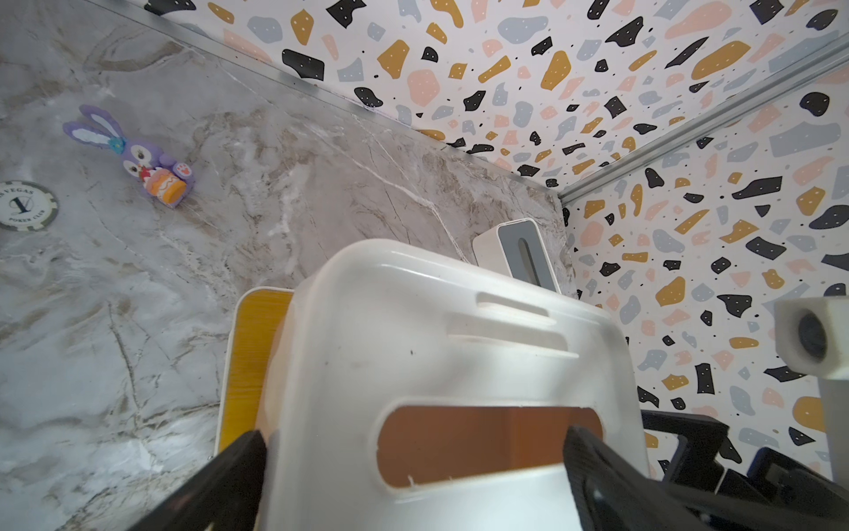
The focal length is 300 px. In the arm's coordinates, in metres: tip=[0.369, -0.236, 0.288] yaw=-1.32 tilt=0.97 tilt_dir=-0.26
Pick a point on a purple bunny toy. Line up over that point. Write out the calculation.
Purple bunny toy: at (147, 160)
Where the gripper would land: (265, 405)
Offset right in the image ~ -0.135 m
Offset up in the image ~ 0.205 m
Image right, in the arm's axes = (cos(yaw), sin(yaw)) = (cos(-1.32), sin(-1.32)) = (0.248, -0.969)
Image up, in the arm's axes = (-sin(yaw), cos(yaw)) = (0.969, 0.248)
Move = offset right * image right + offset up * image up = -0.135 * (0.248, -0.969) + 0.205 * (0.969, 0.248) = (0.165, 0.182) m
Goal = tip + move = (0.369, -0.236) + (0.165, 0.182) = (0.534, -0.054) m
Distance to move = sqrt(0.165**2 + 0.182**2) = 0.246 m
Lined up before moving (within 0.02 m)? 0.246 >= 0.02, so no
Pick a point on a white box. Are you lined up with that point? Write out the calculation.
White box: at (413, 330)
Where the gripper would land: (265, 405)
Offset right in the image ~ -0.002 m
Offset up in the image ~ 0.035 m
Image right, in the arm's axes = (cos(yaw), sin(yaw)) = (cos(-1.32), sin(-1.32)) = (0.248, -0.969)
Image up, in the arm's axes = (-sin(yaw), cos(yaw)) = (0.969, 0.248)
Move = offset right * image right + offset up * image up = -0.002 * (0.248, -0.969) + 0.035 * (0.969, 0.248) = (0.033, 0.011) m
Goal = tip + move = (0.369, -0.236) + (0.033, 0.011) = (0.402, -0.225) m
Distance to move = sqrt(0.033**2 + 0.011**2) = 0.035 m
Lined up (within 0.02 m)? 0.035 >= 0.02, so no
